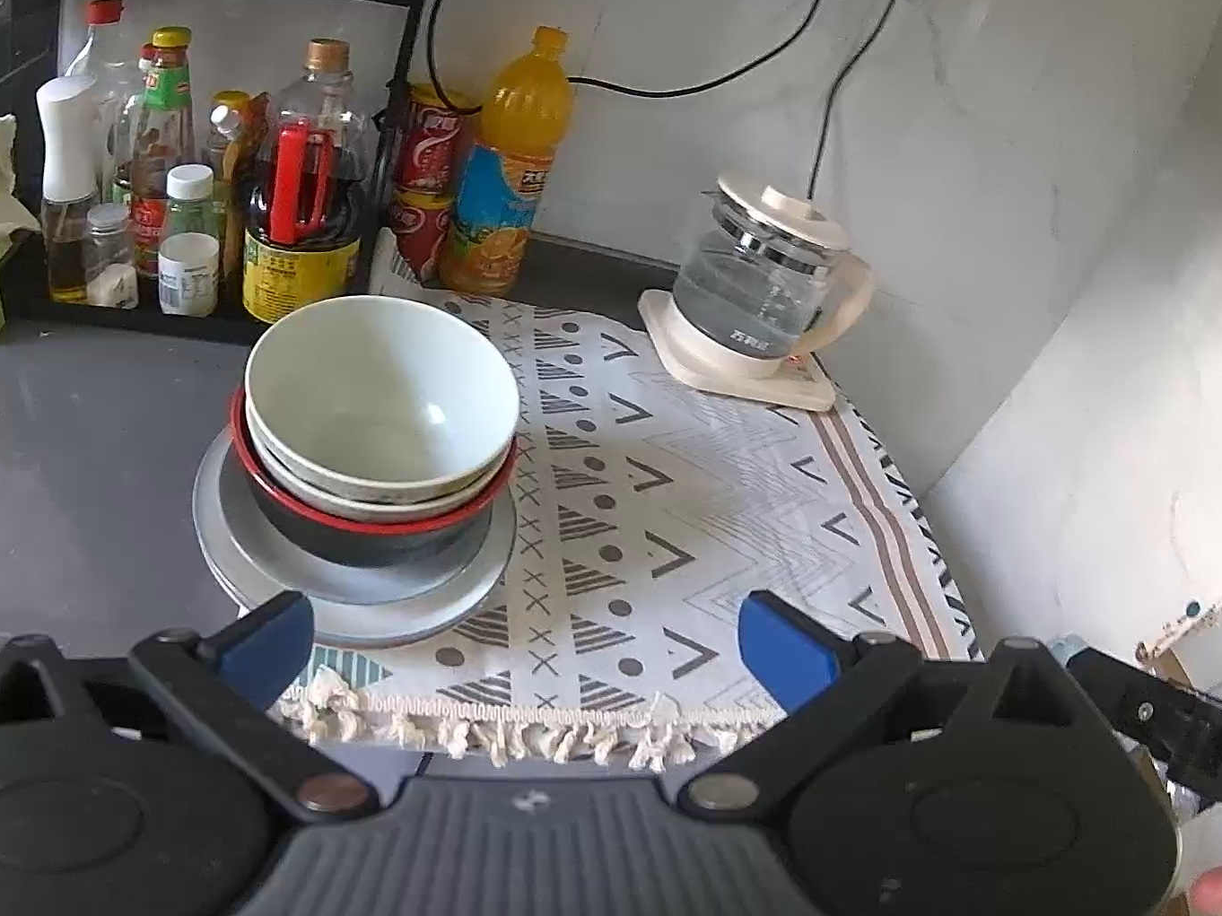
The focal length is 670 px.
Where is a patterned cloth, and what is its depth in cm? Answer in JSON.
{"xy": [663, 501], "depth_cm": 53.9}
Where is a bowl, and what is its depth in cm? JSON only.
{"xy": [379, 400], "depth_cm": 42.0}
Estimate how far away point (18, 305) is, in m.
0.473
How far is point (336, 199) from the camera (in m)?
0.485
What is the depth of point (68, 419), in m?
0.427
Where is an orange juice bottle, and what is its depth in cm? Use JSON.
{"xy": [524, 117], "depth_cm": 55.2}
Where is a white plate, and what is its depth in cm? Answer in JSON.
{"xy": [344, 626], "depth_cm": 33.8}
